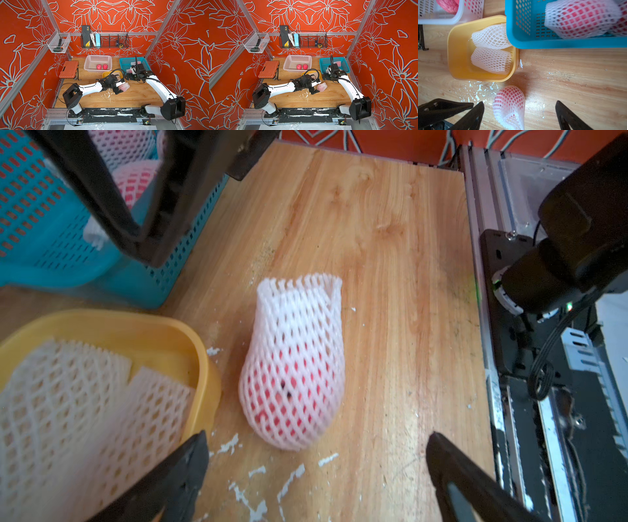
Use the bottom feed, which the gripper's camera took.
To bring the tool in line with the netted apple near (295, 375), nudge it left.
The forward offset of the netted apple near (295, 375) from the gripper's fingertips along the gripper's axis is 46 millimetres.
